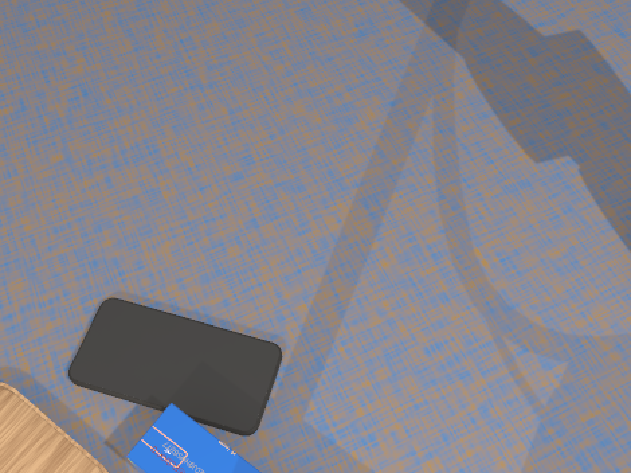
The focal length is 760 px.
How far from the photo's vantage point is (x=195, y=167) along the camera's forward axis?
2.144ft

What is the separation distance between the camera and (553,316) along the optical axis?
58.5cm

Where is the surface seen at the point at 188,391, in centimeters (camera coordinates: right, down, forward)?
(-9.0, 11.0, 54.6)

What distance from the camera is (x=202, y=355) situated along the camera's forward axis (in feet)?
1.837

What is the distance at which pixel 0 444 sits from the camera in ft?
1.750

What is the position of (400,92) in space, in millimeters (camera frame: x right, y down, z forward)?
(79, -134, 697)

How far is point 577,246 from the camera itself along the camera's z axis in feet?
2.019

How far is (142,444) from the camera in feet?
1.622

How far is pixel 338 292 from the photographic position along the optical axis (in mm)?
595

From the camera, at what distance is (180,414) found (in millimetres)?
504

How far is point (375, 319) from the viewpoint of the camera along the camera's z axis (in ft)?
1.914

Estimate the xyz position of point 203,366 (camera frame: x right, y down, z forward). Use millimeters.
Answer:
(-81, 94, 556)
